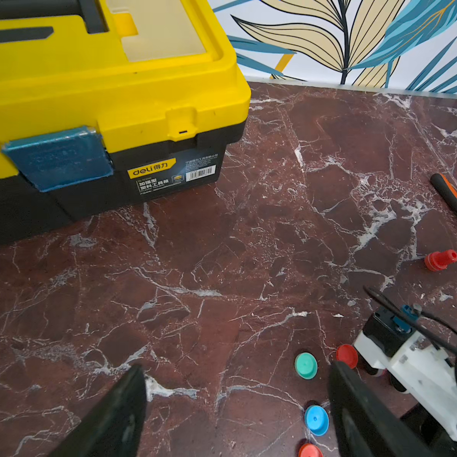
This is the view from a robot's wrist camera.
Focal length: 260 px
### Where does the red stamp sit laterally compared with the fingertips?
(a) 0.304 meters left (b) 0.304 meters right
b

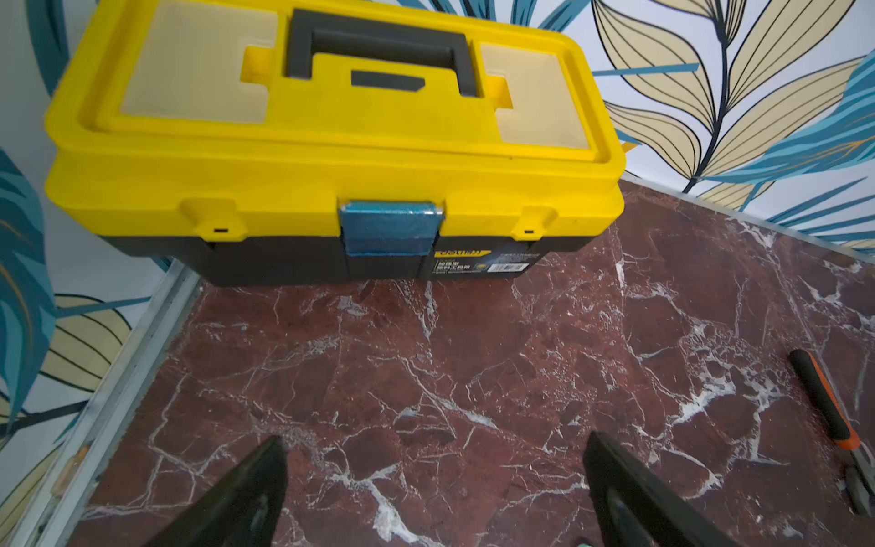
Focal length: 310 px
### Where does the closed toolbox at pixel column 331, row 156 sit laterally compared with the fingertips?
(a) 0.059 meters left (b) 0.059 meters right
a

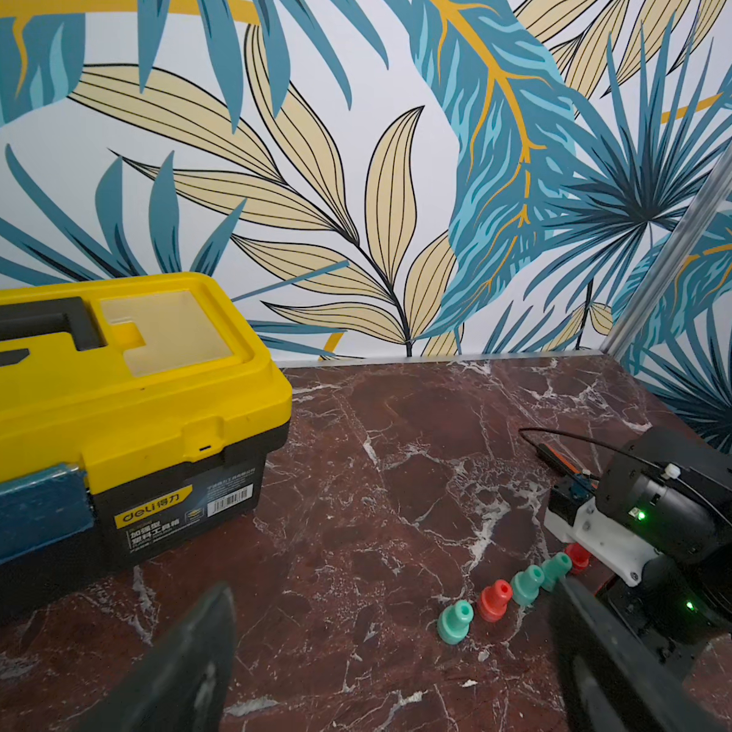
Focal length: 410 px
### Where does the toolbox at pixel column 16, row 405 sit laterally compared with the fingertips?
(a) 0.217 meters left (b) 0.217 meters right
a

